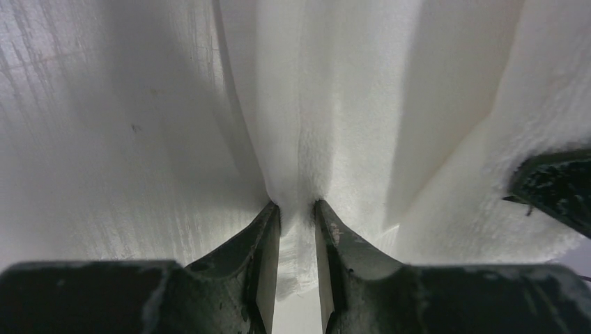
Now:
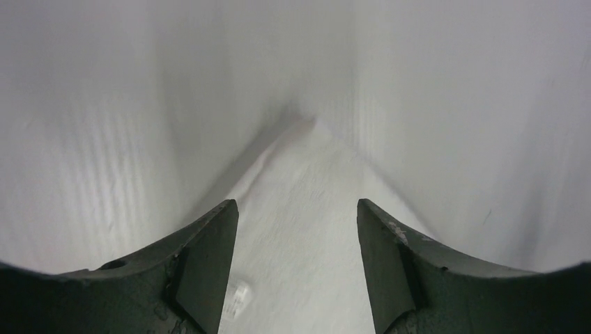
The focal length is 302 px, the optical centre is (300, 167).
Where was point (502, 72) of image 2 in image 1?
out of view
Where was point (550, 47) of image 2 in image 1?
out of view
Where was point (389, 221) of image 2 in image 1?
on the gripper
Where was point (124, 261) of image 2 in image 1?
on the gripper
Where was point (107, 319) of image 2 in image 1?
on the gripper
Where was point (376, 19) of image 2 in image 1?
out of view
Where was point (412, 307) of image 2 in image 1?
on the gripper
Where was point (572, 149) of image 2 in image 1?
out of view
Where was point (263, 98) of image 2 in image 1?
out of view
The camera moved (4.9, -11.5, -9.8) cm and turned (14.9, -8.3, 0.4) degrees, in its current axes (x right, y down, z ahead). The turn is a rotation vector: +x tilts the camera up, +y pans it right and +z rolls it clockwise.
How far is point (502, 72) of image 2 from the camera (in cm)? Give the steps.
Same point in image 1: out of view, so can't triangulate
Depth by eye: about 24.8 cm
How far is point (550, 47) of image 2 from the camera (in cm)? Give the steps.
Same point in image 1: out of view, so can't triangulate
Depth by eye: about 26.2 cm
